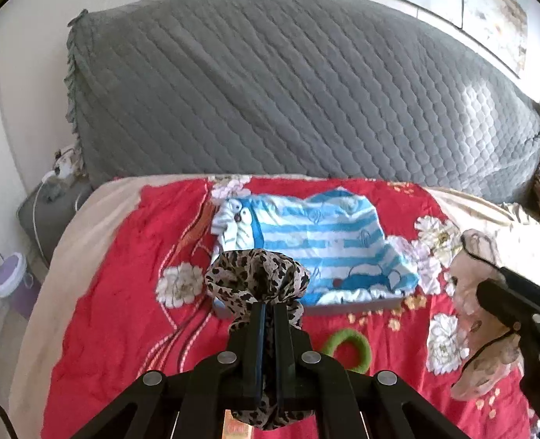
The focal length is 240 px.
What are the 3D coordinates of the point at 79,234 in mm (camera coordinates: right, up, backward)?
(-466, -21, -458)

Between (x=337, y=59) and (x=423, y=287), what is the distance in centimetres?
59.1

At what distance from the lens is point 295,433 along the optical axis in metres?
0.209

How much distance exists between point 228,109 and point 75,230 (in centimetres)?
50.9

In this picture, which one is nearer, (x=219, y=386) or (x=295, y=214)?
(x=219, y=386)

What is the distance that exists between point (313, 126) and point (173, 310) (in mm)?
567

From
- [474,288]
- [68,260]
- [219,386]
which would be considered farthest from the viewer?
[68,260]

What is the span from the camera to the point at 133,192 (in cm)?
57.9

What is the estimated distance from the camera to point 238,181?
0.594 metres

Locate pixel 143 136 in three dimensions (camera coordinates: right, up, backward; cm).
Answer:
(-35.9, 24.8, -60.1)

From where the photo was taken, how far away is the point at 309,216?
483 millimetres

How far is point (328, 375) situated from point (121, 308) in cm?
37.4

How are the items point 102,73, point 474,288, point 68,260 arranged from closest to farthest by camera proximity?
point 474,288 < point 68,260 < point 102,73

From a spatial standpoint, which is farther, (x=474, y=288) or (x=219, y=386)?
(x=474, y=288)

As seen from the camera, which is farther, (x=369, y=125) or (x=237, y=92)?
(x=369, y=125)

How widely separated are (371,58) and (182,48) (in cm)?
50.8

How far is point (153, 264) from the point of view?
39.3 centimetres

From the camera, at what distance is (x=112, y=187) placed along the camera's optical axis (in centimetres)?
60.4

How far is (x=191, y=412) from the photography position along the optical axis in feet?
0.156

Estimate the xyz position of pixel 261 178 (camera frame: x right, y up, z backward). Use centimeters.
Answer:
(-2.2, 10.6, -62.3)

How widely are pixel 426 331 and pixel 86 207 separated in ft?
2.718

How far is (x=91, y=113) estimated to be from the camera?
53.6cm

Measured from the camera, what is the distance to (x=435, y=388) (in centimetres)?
22.6
